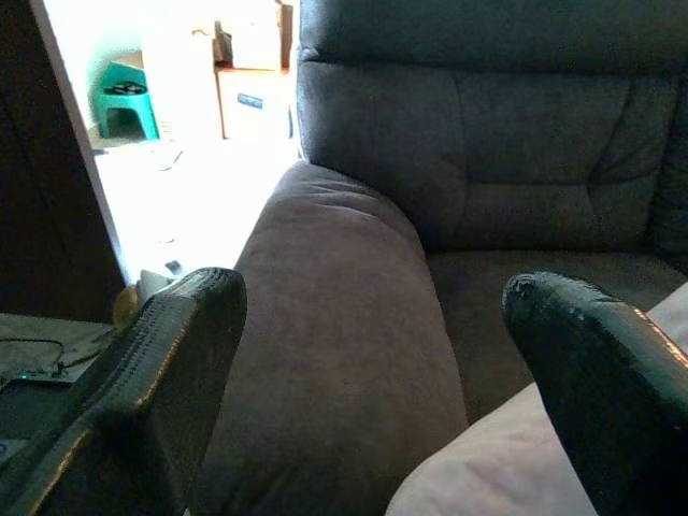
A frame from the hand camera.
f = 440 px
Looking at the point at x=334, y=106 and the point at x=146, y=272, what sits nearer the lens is the point at x=334, y=106.
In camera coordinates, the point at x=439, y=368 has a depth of forty-four centimetres.
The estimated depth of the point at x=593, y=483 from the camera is seven centimetres.
